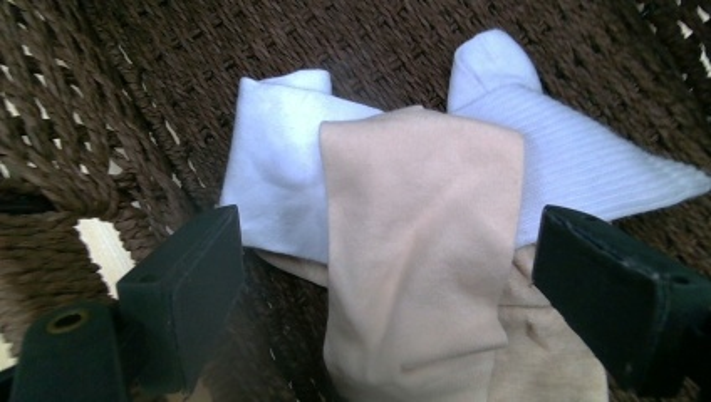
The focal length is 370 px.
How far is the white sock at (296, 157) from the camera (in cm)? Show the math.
Actual size ≈ 9.0 cm
Opposite edges: (275, 250), (316, 70)
Size in the image = √((316 - 275)² + (250 - 70)²) = 185 px
Distance = focal length × actual size / size in the image = 370 × 9.0 / 185 = 18.0 cm
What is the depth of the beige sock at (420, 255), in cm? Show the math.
Actual size ≈ 6.8 cm
Opposite edges: (331, 255), (512, 255)
Size in the image = 512 - 331 = 181 px
Distance = focal length × actual size / size in the image = 370 × 6.8 / 181 = 13.9 cm
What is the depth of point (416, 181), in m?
0.140
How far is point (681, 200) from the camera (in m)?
0.138
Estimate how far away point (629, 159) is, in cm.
14.3
